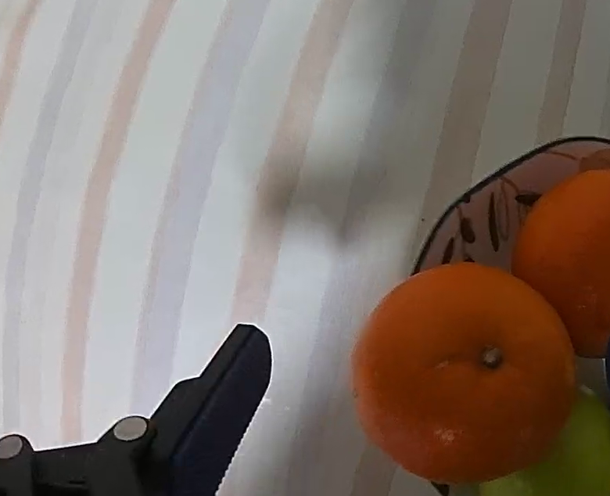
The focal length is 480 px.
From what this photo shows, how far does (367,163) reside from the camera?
0.598ft

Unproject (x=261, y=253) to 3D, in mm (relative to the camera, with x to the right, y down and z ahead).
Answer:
(-17, 2, 189)

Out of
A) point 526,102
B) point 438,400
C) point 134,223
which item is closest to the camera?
point 438,400

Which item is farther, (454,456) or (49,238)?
(49,238)

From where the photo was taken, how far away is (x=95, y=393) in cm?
20.3

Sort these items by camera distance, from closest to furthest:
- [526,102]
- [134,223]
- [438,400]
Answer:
1. [438,400]
2. [526,102]
3. [134,223]

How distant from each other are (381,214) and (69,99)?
0.153 metres

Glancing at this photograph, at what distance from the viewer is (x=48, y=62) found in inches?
7.86

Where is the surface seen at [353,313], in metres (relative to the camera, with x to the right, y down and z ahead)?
(0.018, 0.025, 0.186)

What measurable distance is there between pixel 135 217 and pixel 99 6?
102 mm

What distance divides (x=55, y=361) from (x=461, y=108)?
217 millimetres

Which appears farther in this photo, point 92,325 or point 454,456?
point 92,325

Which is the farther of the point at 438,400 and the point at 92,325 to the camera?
the point at 92,325

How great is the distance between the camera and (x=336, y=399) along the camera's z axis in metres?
0.189

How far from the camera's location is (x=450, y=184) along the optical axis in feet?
0.585

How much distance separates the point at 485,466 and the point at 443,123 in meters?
0.128

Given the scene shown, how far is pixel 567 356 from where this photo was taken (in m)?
0.110

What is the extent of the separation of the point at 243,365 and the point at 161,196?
0.108 meters

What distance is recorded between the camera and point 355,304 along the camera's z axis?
18.6 centimetres

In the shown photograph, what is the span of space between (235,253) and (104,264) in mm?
62

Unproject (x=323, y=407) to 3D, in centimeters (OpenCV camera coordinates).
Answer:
(0.5, 6.5, 18.9)

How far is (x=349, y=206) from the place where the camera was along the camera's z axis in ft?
0.604

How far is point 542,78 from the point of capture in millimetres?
171
